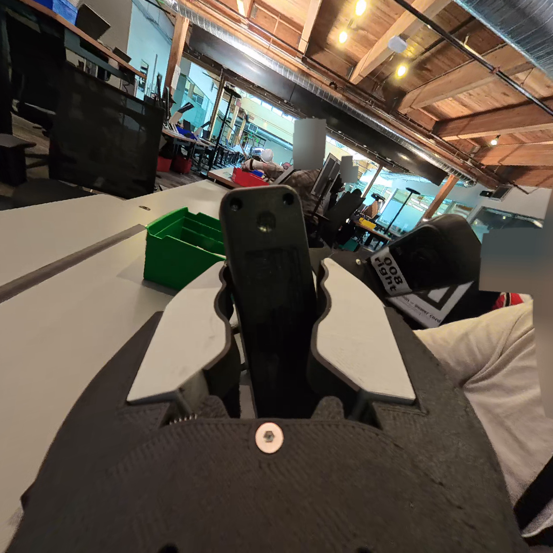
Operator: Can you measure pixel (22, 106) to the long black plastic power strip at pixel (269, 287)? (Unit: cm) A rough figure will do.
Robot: 308
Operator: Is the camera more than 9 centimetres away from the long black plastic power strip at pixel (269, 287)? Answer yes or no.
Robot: yes
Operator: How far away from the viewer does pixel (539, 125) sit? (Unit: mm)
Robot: 3432
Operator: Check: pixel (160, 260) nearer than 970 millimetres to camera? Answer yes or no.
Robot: yes
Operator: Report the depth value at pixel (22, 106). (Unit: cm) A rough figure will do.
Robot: 190
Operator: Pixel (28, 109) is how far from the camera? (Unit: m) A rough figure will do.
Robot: 1.93
